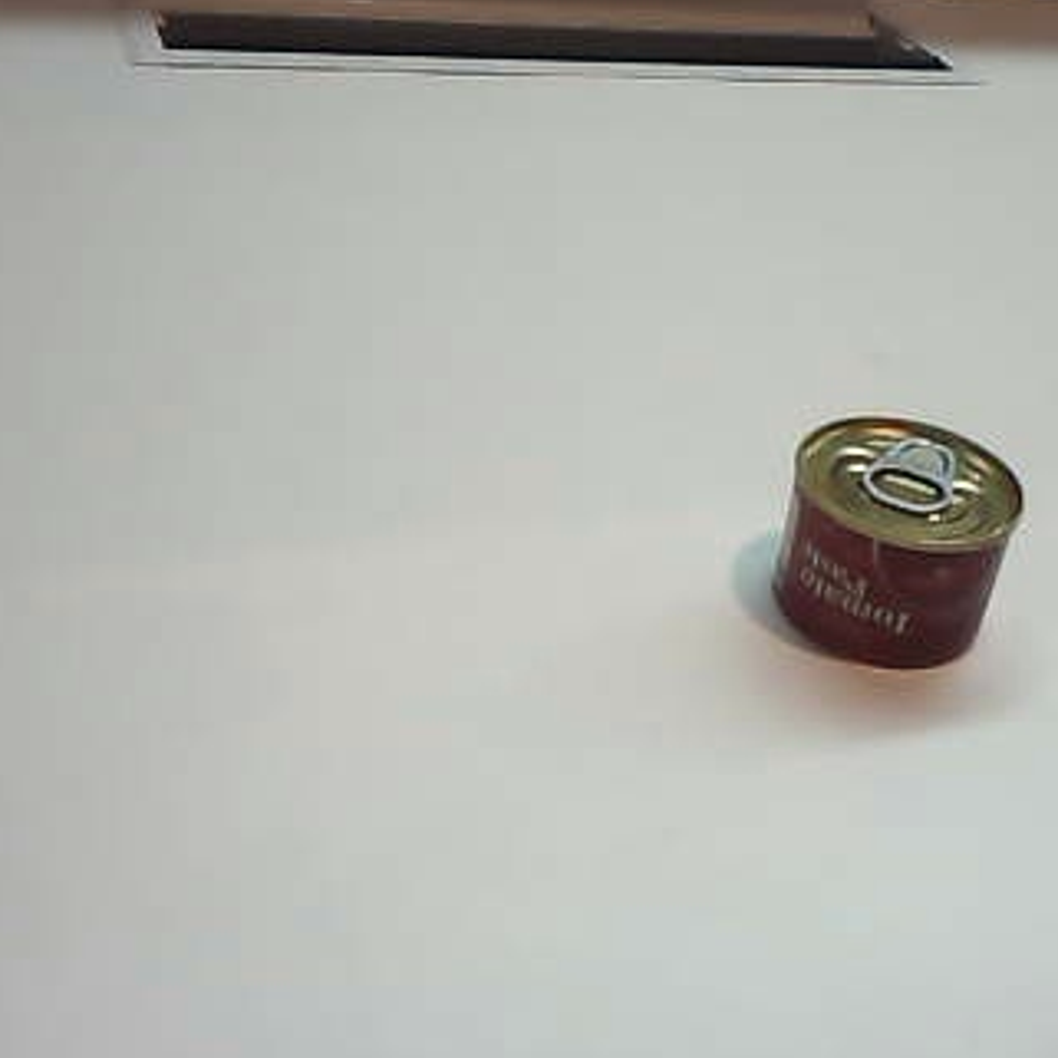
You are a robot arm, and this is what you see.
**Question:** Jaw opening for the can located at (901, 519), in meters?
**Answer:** 0.049 m wide.

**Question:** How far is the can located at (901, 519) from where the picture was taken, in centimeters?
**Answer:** It's roughly 33.5 cm from the lens.

